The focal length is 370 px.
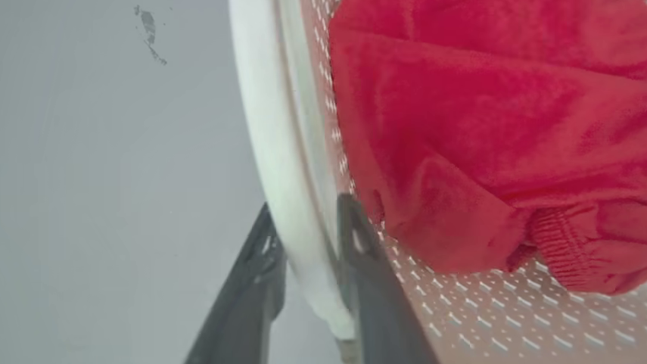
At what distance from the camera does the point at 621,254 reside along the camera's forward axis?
0.188m

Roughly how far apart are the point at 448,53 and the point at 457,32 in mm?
18

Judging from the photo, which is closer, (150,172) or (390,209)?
(390,209)

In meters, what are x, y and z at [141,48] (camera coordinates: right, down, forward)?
(-0.147, -0.108, 0.298)

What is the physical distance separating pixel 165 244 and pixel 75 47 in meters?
0.182

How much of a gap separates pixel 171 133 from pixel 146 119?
0.025m

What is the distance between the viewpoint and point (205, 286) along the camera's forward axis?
1.053 feet

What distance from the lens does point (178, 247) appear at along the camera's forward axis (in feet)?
1.052

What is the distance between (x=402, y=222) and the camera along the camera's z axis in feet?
0.735

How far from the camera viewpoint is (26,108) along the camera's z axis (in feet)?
1.058

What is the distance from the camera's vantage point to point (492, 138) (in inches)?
7.92

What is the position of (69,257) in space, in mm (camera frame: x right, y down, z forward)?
(-234, 70, 339)

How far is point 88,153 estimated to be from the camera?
1.050 feet

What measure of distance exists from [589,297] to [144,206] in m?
0.325

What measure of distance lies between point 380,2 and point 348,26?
0.022 meters

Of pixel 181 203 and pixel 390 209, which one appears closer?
pixel 390 209

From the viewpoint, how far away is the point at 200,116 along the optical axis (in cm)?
29.9

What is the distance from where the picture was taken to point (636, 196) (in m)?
0.185

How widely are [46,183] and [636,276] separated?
440 mm

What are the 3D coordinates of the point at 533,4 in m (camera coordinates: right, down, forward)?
(0.111, -0.094, 0.195)
